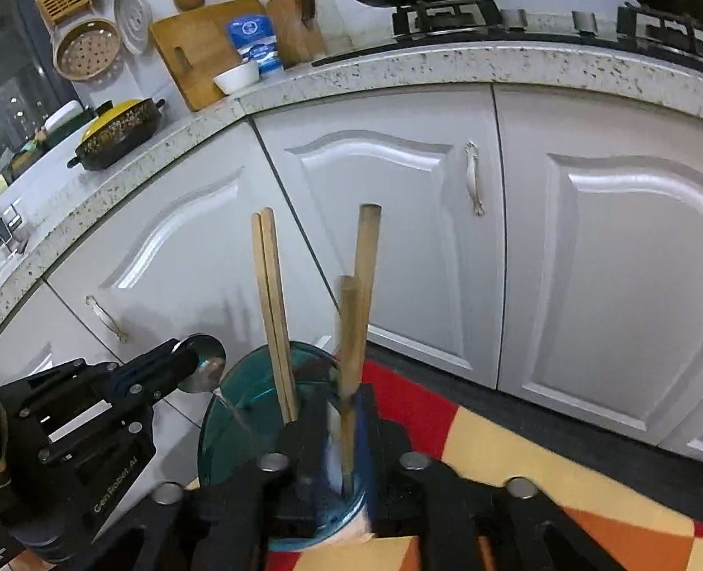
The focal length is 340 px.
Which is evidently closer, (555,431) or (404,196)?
(404,196)

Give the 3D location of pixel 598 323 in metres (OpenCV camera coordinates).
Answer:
(0.388, 0.052, 0.437)

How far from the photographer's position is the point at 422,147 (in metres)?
0.439

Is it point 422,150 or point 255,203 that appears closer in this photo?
point 422,150

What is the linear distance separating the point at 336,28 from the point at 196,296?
2.859 ft

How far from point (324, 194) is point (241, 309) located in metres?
0.289

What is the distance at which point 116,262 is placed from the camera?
45.8 cm

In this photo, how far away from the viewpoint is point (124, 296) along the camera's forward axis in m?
0.479

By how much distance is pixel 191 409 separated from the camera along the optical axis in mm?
629

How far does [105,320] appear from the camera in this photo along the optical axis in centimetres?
44.5

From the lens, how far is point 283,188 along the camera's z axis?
696mm

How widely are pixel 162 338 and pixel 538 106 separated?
2.194 ft

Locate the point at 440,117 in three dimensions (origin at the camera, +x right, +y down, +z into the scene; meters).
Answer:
(0.114, -0.213, 0.389)

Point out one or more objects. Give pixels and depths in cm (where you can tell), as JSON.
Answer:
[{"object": "stick", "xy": [347, 336]}, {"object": "cup", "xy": [243, 375], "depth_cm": 21.4}, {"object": "metal spoon", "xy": [204, 358], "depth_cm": 19.3}]

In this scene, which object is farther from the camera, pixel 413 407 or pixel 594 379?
pixel 594 379

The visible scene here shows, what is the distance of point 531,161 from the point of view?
356 mm

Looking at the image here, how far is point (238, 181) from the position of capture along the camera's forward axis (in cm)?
61.0

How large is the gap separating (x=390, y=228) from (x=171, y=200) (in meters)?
0.381
